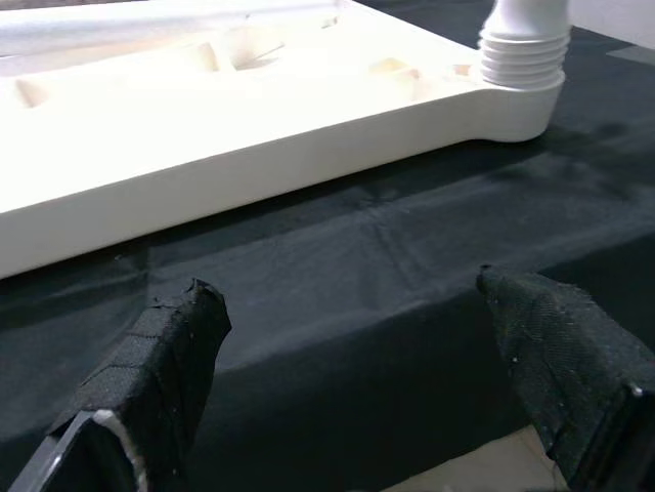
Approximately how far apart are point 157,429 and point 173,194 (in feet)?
0.560

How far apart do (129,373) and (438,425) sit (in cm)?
18.4

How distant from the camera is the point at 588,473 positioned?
0.217ft

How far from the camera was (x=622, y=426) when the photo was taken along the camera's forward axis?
2.41 inches

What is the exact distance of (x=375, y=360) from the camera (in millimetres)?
179

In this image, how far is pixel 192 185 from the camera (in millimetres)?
221

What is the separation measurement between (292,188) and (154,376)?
0.180 meters

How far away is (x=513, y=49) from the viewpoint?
23.9 cm

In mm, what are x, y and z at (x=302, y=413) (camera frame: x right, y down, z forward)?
(-12, 72, 179)

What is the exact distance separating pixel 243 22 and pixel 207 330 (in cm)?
39.6

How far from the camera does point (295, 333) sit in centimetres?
17.2

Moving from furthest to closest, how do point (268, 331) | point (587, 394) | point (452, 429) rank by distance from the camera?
point (452, 429), point (268, 331), point (587, 394)

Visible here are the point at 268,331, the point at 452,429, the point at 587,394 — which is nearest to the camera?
the point at 587,394

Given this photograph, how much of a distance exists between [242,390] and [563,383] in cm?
12.7

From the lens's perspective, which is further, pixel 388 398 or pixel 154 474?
pixel 388 398

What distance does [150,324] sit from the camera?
0.077m

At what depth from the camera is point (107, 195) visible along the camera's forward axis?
0.211m

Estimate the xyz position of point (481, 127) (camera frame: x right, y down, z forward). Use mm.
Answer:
(94, -73, 255)

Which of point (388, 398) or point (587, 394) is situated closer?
point (587, 394)

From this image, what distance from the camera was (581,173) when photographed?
239mm

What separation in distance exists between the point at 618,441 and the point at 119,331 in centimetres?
17.5

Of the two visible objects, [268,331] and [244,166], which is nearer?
[268,331]

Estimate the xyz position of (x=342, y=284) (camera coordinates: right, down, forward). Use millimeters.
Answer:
(6, 17, 188)
